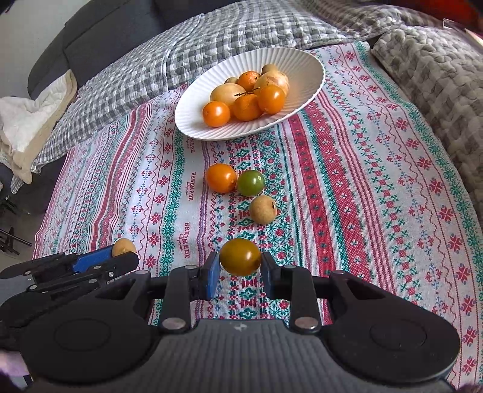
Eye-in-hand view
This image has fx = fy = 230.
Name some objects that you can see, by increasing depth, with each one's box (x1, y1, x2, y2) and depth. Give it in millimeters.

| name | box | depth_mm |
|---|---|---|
| patterned tablecloth | [35, 42, 483, 387] | 186 |
| green tomato | [237, 170, 265, 197] | 214 |
| orange tomato | [257, 85, 285, 115] | 223 |
| orange tomato | [205, 163, 237, 193] | 227 |
| yellow onion | [254, 70, 289, 96] | 238 |
| orange tomato | [231, 94, 263, 121] | 244 |
| orange tomato | [202, 101, 231, 127] | 247 |
| white plate | [175, 47, 325, 141] | 247 |
| yellow onion | [210, 83, 245, 107] | 261 |
| orange tomato | [237, 71, 261, 92] | 275 |
| gray checkered blanket | [32, 0, 438, 173] | 389 |

